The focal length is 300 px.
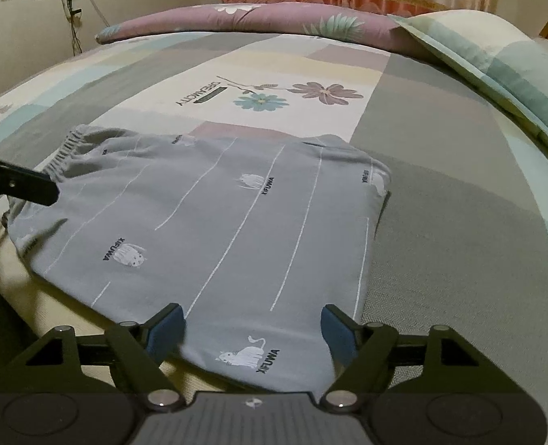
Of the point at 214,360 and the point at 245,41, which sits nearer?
the point at 214,360

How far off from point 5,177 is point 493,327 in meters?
0.344

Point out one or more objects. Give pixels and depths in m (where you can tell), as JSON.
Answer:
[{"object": "pillow", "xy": [515, 80]}, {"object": "bed sheet", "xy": [446, 206], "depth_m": 0.232}, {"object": "rolled purple quilt", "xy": [248, 17], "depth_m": 0.848}]

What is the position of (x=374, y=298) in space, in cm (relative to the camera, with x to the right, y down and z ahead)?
(6.0, 4.4, 16.9)

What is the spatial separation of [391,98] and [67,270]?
47.7 centimetres

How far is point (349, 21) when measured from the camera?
29.73 inches

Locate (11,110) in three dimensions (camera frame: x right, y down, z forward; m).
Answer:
(-0.662, -0.306, 0.513)

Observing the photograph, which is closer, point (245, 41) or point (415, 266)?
point (415, 266)

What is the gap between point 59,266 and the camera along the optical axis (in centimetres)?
16.8

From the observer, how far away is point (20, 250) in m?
0.173

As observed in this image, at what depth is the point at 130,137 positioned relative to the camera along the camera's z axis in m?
0.280

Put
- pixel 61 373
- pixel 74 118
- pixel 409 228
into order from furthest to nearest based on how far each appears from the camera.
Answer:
pixel 74 118 > pixel 409 228 > pixel 61 373

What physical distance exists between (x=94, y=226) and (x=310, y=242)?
0.154m

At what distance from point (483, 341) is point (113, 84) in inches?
26.39

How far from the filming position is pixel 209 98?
16.01 inches

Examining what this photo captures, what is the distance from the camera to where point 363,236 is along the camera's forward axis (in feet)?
0.669

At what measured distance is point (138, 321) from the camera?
152 millimetres

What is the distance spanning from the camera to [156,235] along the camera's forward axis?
194mm
